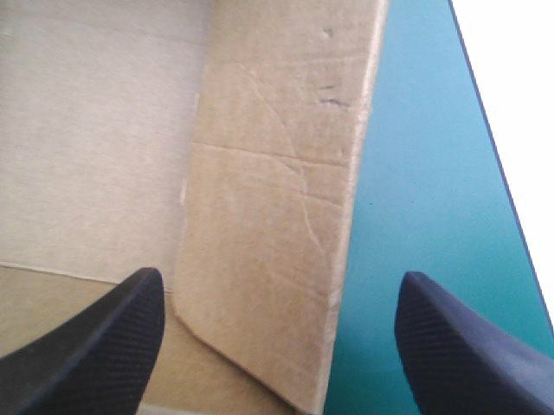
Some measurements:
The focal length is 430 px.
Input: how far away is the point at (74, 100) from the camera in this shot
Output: Roughly 249 mm from the viewpoint.
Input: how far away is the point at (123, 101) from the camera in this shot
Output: Roughly 248 mm from the viewpoint.
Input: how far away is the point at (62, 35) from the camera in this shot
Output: Roughly 248 mm from the viewpoint.
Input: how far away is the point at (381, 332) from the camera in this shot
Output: Roughly 249 mm from the viewpoint.
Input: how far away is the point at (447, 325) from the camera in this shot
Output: Roughly 91 mm from the viewpoint.
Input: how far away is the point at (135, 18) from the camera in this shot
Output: Roughly 245 mm from the viewpoint.
